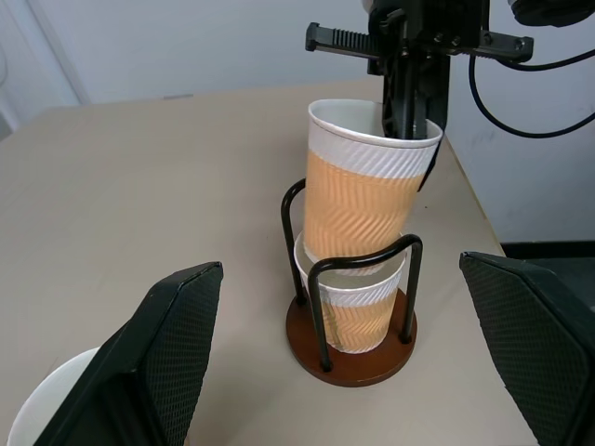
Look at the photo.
how much farther is point (423, 334) compared to point (47, 403)
Reply in plain English.
Roughly 9.8 centimetres farther from the camera.
Please compute the straight-line distance between the paper cup near (372, 186) and point (47, 403). Reply in plain English.
It's about 19.7 centimetres.
Range to the paper cup near (372, 186)? Reply in plain English.
The depth is 18.1 centimetres.
Please report the distance between the lens and point (359, 302). Reply in plain English.
Maybe 22.6 centimetres.
If I'm looking through this camera, how far away is point (80, 71)? Reply in plain English.
Around 81.3 centimetres.
